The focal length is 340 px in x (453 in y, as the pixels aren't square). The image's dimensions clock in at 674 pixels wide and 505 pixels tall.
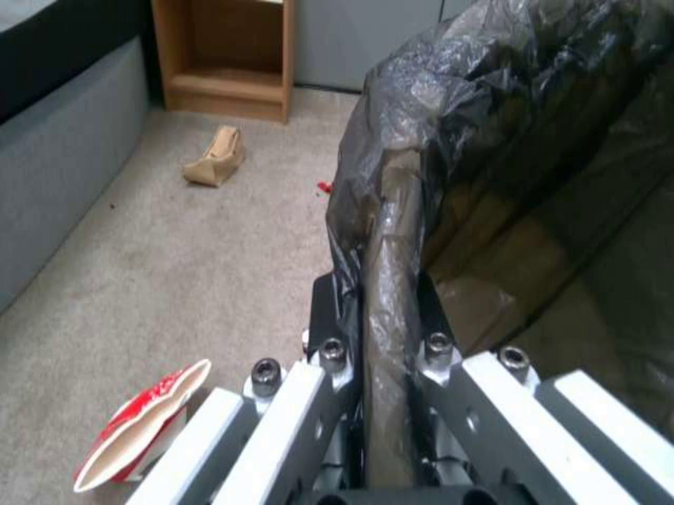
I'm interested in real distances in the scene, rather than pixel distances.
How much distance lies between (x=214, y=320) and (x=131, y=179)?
43.1cm

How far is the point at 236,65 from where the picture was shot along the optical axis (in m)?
1.265

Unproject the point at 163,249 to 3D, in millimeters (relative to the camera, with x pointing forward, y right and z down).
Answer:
(708, -356, -12)

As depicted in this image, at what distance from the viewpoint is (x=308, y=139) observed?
1.102m

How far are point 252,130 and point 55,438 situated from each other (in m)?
0.800

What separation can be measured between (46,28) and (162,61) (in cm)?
47.3

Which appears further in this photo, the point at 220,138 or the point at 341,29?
the point at 341,29

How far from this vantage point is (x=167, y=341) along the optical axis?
0.575 m

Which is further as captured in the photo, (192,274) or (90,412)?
(192,274)

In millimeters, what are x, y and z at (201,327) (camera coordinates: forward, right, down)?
(601, -234, 91)

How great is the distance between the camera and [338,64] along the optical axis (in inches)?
53.90

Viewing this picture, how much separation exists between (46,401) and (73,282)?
19.5 cm

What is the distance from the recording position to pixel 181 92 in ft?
3.662

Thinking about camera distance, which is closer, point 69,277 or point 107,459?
point 107,459

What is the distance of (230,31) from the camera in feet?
4.130

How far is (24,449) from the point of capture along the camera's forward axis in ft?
1.467

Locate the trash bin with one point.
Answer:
(492, 140)

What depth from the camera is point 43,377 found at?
0.511 m
